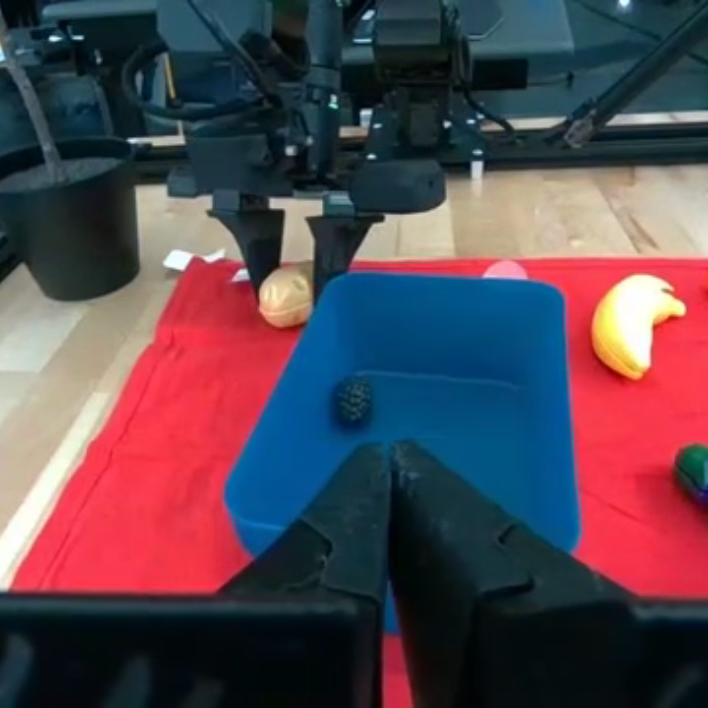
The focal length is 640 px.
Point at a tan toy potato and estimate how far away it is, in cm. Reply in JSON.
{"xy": [282, 297], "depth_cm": 42.5}
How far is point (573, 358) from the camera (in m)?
0.385
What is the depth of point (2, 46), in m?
0.432
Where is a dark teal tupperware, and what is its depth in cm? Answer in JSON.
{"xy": [451, 402], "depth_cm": 36.6}
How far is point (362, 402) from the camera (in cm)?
34.8
